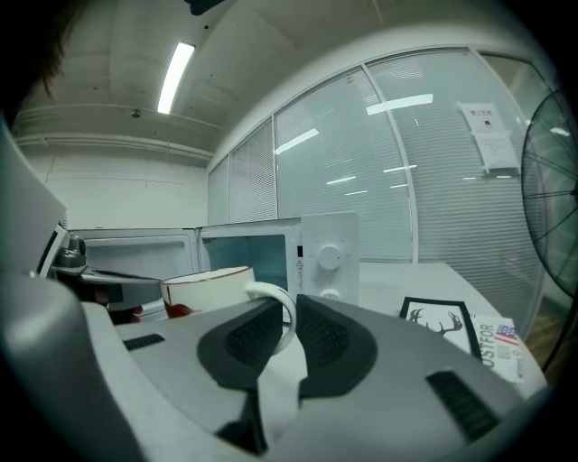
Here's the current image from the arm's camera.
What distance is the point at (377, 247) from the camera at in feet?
2.5 feet.
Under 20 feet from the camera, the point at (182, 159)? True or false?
True.
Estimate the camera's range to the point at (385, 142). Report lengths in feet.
2.2 feet.
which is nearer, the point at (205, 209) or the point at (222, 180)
The point at (222, 180).
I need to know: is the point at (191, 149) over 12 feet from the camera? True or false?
False.
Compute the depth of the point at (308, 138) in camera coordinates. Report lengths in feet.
3.5 feet.
